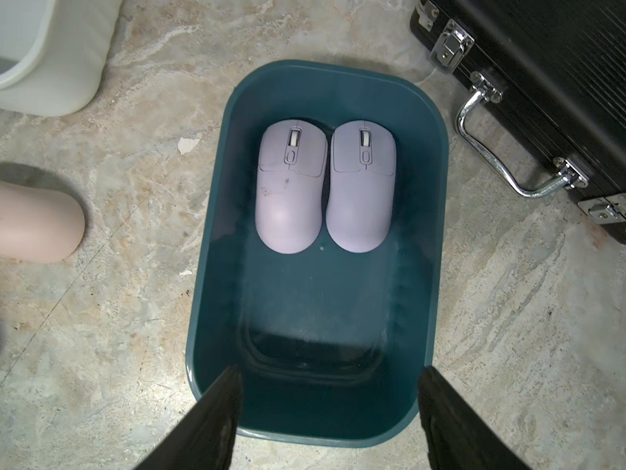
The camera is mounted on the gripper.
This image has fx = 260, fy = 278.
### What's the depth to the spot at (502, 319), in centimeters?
About 24.5 centimeters from the camera.

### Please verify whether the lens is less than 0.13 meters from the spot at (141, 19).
no

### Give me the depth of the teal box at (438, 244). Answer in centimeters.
The depth is 18.7 centimeters.

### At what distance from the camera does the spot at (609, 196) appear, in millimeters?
About 215 millimeters.

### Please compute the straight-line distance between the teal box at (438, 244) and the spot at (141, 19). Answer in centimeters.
Approximately 34.2 centimeters.

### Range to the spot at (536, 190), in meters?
I'd say 0.242 meters.

